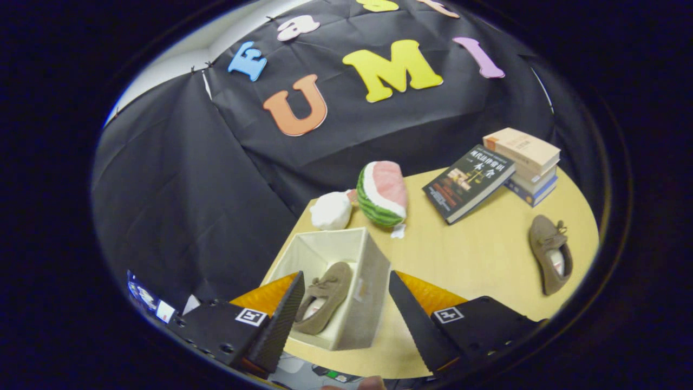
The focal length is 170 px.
Input: Checking: how far is the surface at (475, 290) from my camera right now? Use a full sentence.
Output: Measured from the camera, the surface at (475, 290) is 23.8 centimetres away.
Input: The surface at (228, 111) to the box at (373, 271), how far? Reply in plain English.
Output: Straight-line distance, the surface at (228, 111) to the box at (373, 271): 117.9 centimetres.
Input: Given the box at (373, 271) and the surface at (248, 108), return the one farther from the camera. Use a full sentence.
Output: In this photo, of the box at (373, 271) and the surface at (248, 108), the more distant one is the surface at (248, 108).
Input: What depth does the camera see the surface at (228, 111) at? Use a full sentence.
Output: From the viewpoint of this photo, the surface at (228, 111) is 72.3 centimetres away.
Input: What's the camera-distance offset of the surface at (446, 196) beyond the surface at (384, 319)? Use a full sentence.
Output: Compared with the surface at (384, 319), the surface at (446, 196) is farther from the lens by 17.4 centimetres.
Input: How far away does the surface at (226, 228) sit from the point where this was shot? Use a full sentence.
Output: By my estimate, the surface at (226, 228) is 77.1 centimetres from the camera.
Input: How far apart are the surface at (446, 196) and the surface at (339, 118) in real space, point to point? Use a full sentence.
Output: The Euclidean distance from the surface at (446, 196) to the surface at (339, 118) measures 59.9 centimetres.
Input: How far into the scene is the surface at (339, 118), counting from the camera? Use a full sentence.
Output: The surface at (339, 118) is at a depth of 72.9 centimetres.
